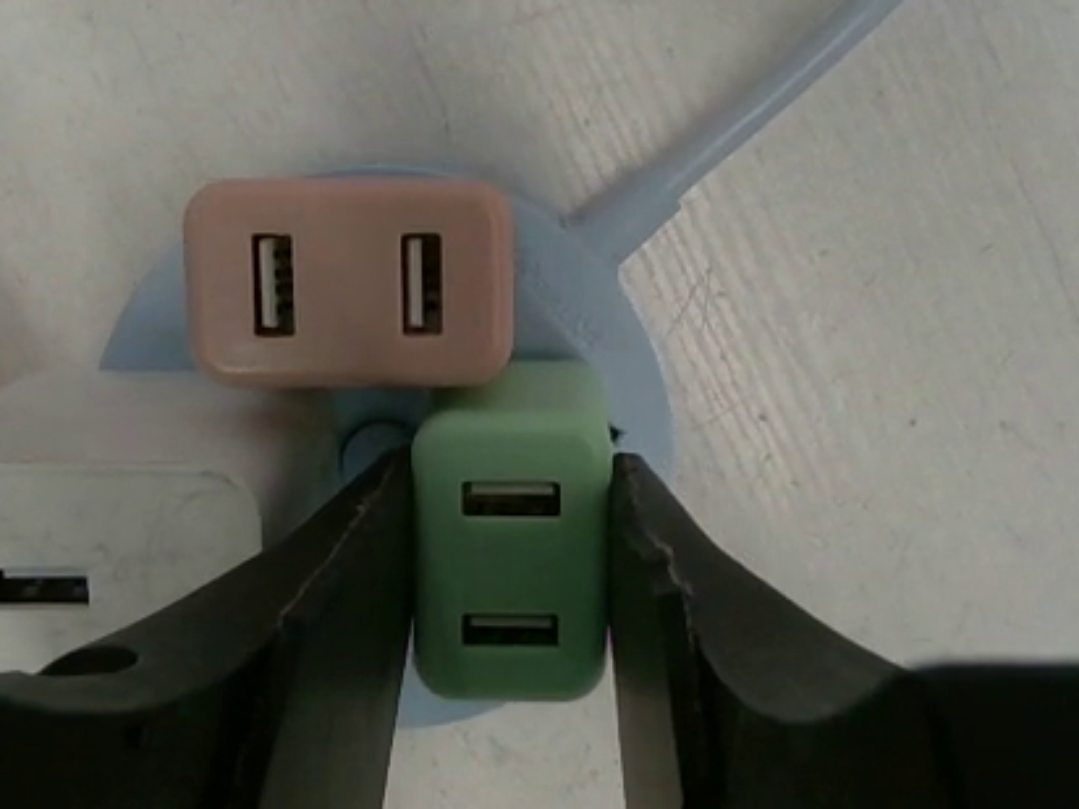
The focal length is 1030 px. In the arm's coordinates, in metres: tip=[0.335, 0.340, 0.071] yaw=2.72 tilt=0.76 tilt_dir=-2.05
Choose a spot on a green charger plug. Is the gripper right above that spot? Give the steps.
Green charger plug: pixel (512, 506)
Going straight down, the gripper lands at: (512, 477)
Error right in the image ≈ 0.000 m
Error up in the image ≈ 0.000 m
Image right, in the arm's axes = (cos(yaw), sin(yaw)) = (cos(2.72), sin(2.72)) = (-0.912, 0.409)
Image up, in the arm's axes = (-sin(yaw), cos(yaw)) = (-0.409, -0.912)
Move = error right × image right + error up × image up = 0.000 × (-0.912, 0.409) + 0.000 × (-0.409, -0.912) = (0.000, 0.000) m
New position = tip + move = (0.335, 0.340) + (0.000, 0.000) = (0.335, 0.340) m
Length of the move = √(0.000² + 0.000²) = 0.000 m
Lined up (within 0.02 m)? 0.000 < 0.02, so yes
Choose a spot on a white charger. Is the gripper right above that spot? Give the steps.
White charger: pixel (27, 553)
Going straight down, the gripper lands at: (512, 477)
Error right in the image ≈ -0.059 m
Error up in the image ≈ -0.003 m
Image right, in the arm's axes = (cos(yaw), sin(yaw)) = (cos(2.72), sin(2.72)) = (-0.912, 0.409)
Image up, in the arm's axes = (-sin(yaw), cos(yaw)) = (-0.409, -0.912)
Move = error right × image right + error up × image up = -0.059 × (-0.912, 0.409) + (-0.003) × (-0.409, -0.912) = (0.055, -0.021) m
New position = tip + move = (0.335, 0.340) + (0.055, -0.021) = (0.390, 0.319) m
Length of the move = √(0.055² + (-0.021)²) = 0.059 m
Lined up (within 0.02 m)? 0.059 ≥ 0.02, so no
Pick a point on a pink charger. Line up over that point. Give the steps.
Pink charger: pixel (349, 281)
Going straight down, the gripper lands at: (512, 477)
Error right in the image ≈ -0.021 m
Error up in the image ≈ 0.029 m
Image right, in the arm's axes = (cos(yaw), sin(yaw)) = (cos(2.72), sin(2.72)) = (-0.912, 0.409)
Image up, in the arm's axes = (-sin(yaw), cos(yaw)) = (-0.409, -0.912)
Move = error right × image right + error up × image up = -0.021 × (-0.912, 0.409) + 0.029 × (-0.409, -0.912) = (0.007, -0.035) m
New position = tip + move = (0.335, 0.340) + (0.007, -0.035) = (0.342, 0.305) m
Length of the move = √(0.007² + (-0.035)²) = 0.036 m
Lined up before moving (within 0.02 m)? 0.036 ≥ 0.02, so no
